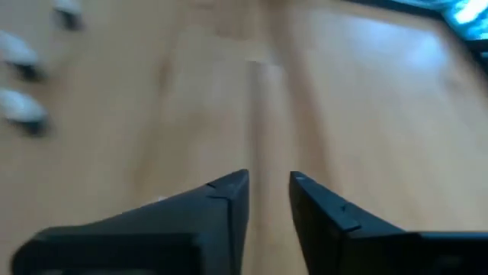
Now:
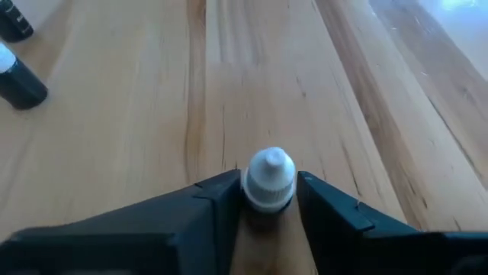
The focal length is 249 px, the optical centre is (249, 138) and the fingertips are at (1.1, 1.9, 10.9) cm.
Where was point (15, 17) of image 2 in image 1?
[34, 66]
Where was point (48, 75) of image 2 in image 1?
[55, 110]
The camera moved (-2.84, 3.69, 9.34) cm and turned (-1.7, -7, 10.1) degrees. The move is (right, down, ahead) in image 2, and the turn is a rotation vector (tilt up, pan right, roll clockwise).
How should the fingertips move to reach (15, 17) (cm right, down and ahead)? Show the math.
Same point in image 1: (34, 66)
Lens distortion: small
Without the rotation = (34, 66) rotated by (1.7, 7, -10.1) degrees = (72, 98)
Shift in y = 98 - 17 = 81 px
Pixels from centre = 98 - 138 = -40 px
Depth = (focal length * move down - pixels from centre * move ahead) / shift = (249 * 3.69 - (-40) * 9.34) / 81 = (918.81 - (-373.6)) / 81 = 1292.41 / 81 = 16.0 cm
Right of the camera = (x - centre x) * depth / focal length = (15 - 249) * 16.0 / 249 = -15.0 cm
Down from the camera = (y - centre y) * depth / focal length = (17 - 138) * 16.0 / 249 = -7.8 cm
Offset = (right, down, depth) - fingertips = (-15.0, -7.8, 16.0) - (1.1, 1.9, 10.9) = (-16.1, -9.7, 5.1) cm
Between the fingers? no
